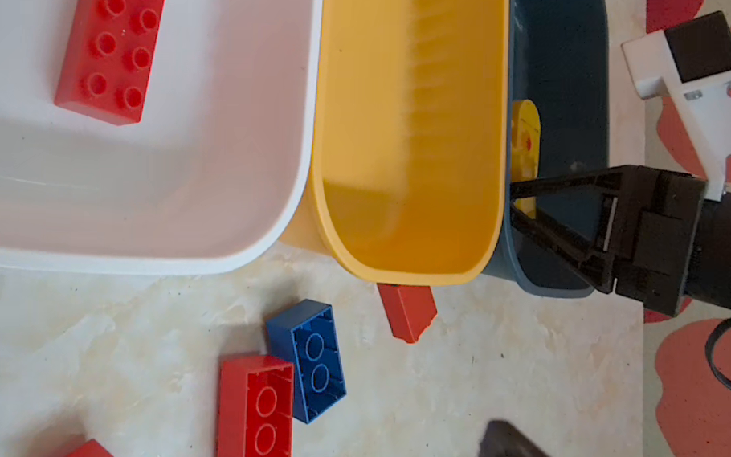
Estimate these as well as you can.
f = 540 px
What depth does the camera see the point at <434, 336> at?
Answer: Approx. 42.7 cm
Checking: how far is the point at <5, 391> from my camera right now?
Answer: Approx. 19.2 cm
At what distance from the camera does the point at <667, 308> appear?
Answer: Approx. 32.6 cm
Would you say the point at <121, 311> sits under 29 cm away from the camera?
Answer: Yes
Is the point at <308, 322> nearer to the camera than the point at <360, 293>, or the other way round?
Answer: The point at <308, 322>
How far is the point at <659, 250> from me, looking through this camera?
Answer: Approx. 32.6 cm
